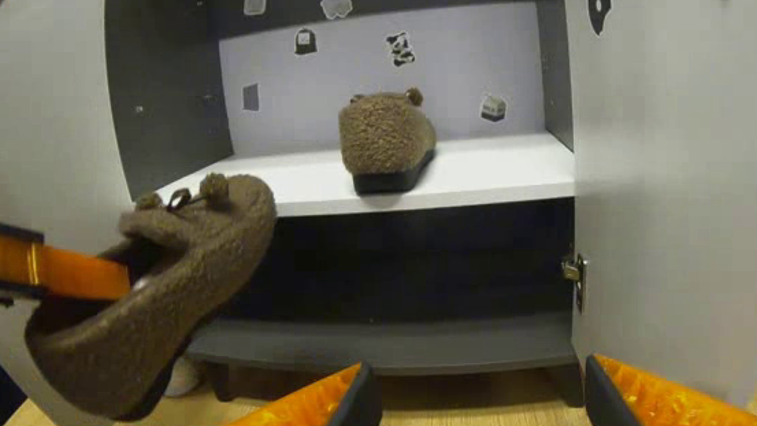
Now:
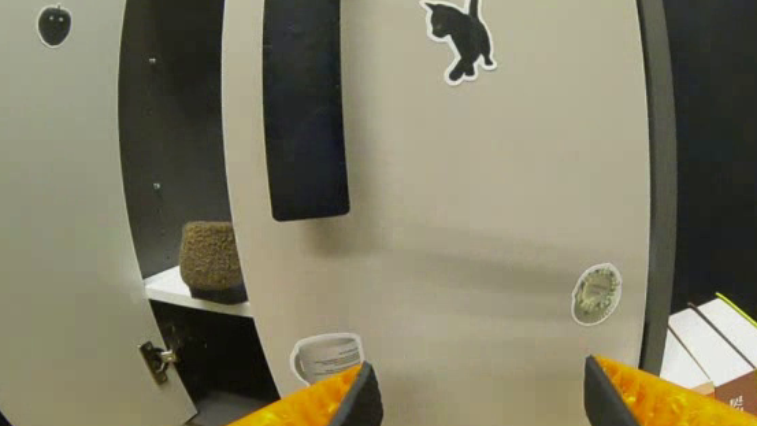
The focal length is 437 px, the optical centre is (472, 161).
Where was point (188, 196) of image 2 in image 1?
[170, 116]
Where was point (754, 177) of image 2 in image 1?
hidden
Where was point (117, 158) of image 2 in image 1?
[104, 84]
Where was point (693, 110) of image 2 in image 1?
hidden
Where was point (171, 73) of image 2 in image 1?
[149, 5]
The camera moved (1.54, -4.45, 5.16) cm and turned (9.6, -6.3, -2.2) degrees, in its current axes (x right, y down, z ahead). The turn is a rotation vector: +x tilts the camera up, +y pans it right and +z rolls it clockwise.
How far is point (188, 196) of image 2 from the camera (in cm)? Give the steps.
Match in image 1: (170, 116)
Lens distortion: too large to triangulate
Depth ≈ 48.5 cm
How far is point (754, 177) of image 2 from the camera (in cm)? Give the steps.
Match in image 1: hidden, so can't triangulate
Depth ≈ 75.1 cm
